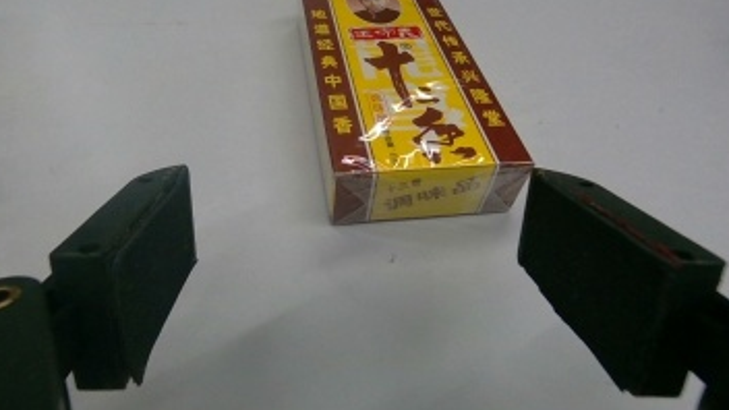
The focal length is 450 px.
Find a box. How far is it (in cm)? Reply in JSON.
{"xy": [413, 110], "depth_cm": 13.9}
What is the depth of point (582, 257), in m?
0.077
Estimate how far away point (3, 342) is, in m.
0.051
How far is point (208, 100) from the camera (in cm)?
17.7
